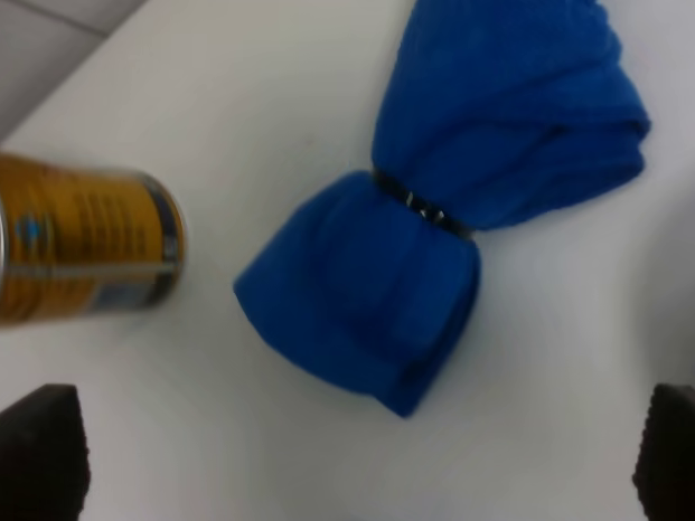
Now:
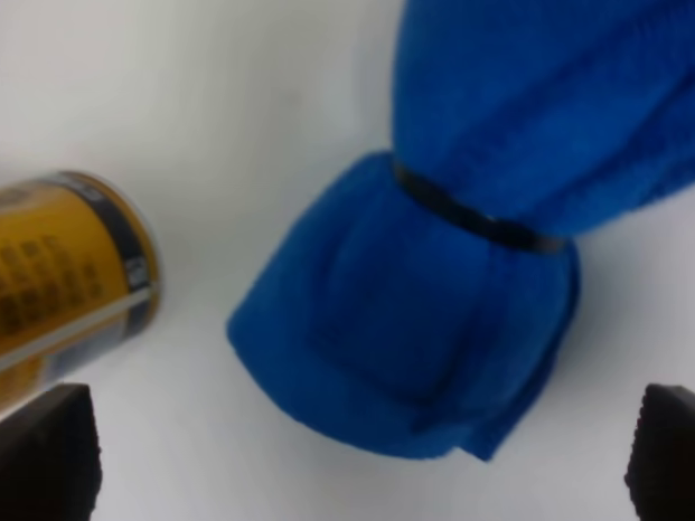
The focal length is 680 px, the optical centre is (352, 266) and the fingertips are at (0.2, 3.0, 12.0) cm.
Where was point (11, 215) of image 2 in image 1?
[99, 177]
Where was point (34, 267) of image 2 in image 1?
[107, 214]
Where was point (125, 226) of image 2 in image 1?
[169, 215]
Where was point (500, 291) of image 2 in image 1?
[425, 254]
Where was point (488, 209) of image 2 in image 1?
[423, 192]
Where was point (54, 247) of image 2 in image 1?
[122, 207]
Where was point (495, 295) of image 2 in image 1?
[422, 256]
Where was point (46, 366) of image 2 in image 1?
[94, 294]
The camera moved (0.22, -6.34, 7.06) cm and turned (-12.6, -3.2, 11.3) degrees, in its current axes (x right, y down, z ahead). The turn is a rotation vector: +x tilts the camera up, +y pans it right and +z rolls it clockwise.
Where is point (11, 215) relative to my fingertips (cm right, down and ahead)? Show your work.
In image 1: (99, 177)
Lens distortion: small
With the camera's turn undone = (99, 177) rotated by (12.6, 3.2, -11.3) degrees = (103, 73)
Shift in y = 73 − 215 = -142 px
Pixels from centre = 73 − 266 = -193 px
Depth = (focal length × move down − pixels from centre × move ahead) / shift = (680 × (-6.34) − (-193) × 7.06) / (-142) = (-4311.2 − (-1362.58)) / (-142) = -2948.62 / (-142) = 20.8 cm
Right of the camera = (x − centre x) × depth / focal length = (11 − 352) × 20.8 / 680 = -10.4 cm
Down from the camera = (y − centre y) × depth / focal length = (215 − 266) × 20.8 / 680 = -1.6 cm
Offset = (right, down, depth) − fingertips = (-10.4, -1.6, 20.8) − (0.2, 3.0, 12.0) = (-10.6, -4.6, 8.8) cm
Would closing now pinch that exact spot? no
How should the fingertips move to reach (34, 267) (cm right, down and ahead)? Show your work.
In image 1: (107, 214)
Lens distortion: small
With the camera's turn undone = (107, 214) rotated by (12.6, 3.2, -11.3) degrees = (121, 109)
Shift in y = 109 − 267 = -158 px
Pixels from centre = 109 − 266 = -157 px
Depth = (focal length × move down − pixels from centre × move ahead) / shift = (680 × (-6.34) − (-157) × 7.06) / (-158) = (-4311.2 − (-1108.42)) / (-158) = -3202.78 / (-158) = 20.3 cm
Right of the camera = (x − centre x) × depth / focal length = (34 − 352) × 20.3 / 680 = -9.5 cm
Down from the camera = (y − centre y) × depth / focal length = (267 − 266) × 20.3 / 680 = 0.0 cm
Offset = (right, down, depth) − fingertips = (-9.5, 0.0, 20.3) − (0.2, 3.0, 12.0) = (-9.7, -3.0, 8.3) cm
Would closing now pinch that exact spot? no
